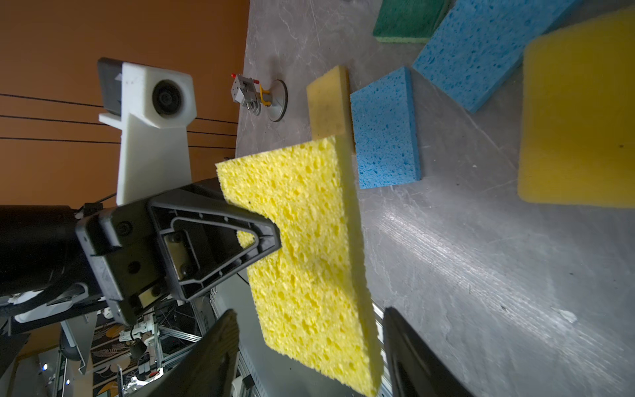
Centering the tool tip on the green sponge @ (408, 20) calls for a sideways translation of 4.2 in to the right.
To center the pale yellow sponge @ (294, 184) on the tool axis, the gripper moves 0.2 in to the left and 1.7 in up.
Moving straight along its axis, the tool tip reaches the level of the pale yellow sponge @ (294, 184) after 1.3 in.
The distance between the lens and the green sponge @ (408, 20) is 9.0 in.
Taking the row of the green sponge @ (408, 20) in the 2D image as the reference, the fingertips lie below it.
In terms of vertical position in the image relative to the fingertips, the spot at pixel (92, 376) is further down.
